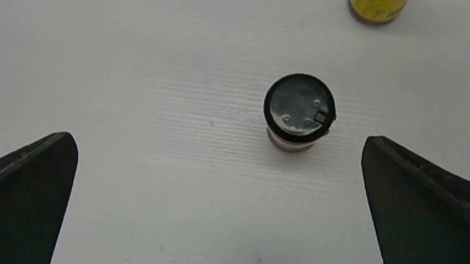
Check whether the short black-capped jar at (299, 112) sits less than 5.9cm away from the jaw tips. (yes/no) no
